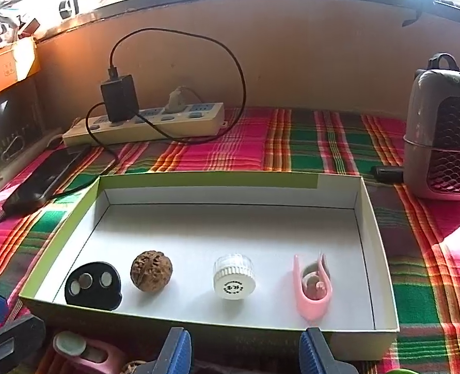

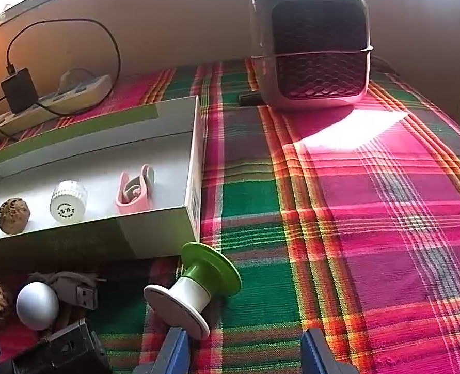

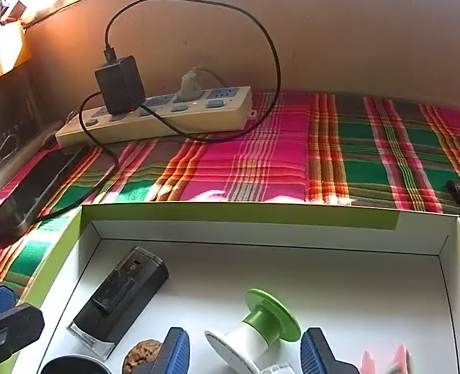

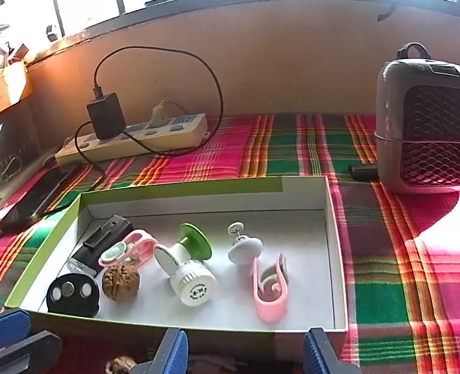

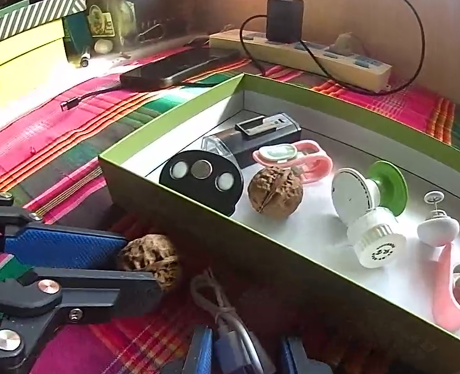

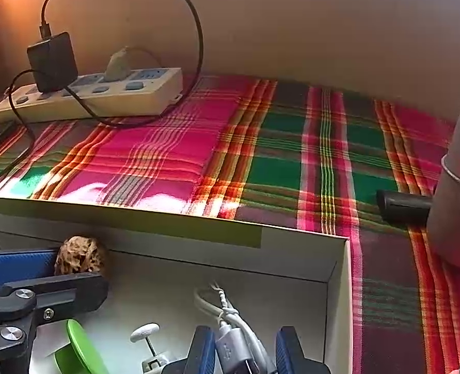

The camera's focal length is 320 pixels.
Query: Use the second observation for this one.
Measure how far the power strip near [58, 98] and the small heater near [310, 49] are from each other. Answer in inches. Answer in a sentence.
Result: The estimated distance from the small heater near [310, 49] to the power strip near [58, 98] is 14.5 inches.
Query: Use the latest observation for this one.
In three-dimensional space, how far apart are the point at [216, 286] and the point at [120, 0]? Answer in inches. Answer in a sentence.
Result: The Euclidean distance from the point at [216, 286] to the point at [120, 0] measures 15.1 inches.
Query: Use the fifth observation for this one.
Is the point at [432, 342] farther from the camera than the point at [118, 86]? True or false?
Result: False.
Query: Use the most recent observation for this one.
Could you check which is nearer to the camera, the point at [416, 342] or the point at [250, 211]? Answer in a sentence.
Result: From the camera's viewpoint, the closer of the point at [416, 342] and the point at [250, 211] is the point at [416, 342].
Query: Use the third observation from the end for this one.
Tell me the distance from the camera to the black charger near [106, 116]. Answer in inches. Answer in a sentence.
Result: In camera coordinates, the black charger near [106, 116] has a depth of 18.2 inches.
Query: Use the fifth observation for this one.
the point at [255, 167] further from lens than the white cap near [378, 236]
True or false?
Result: True.
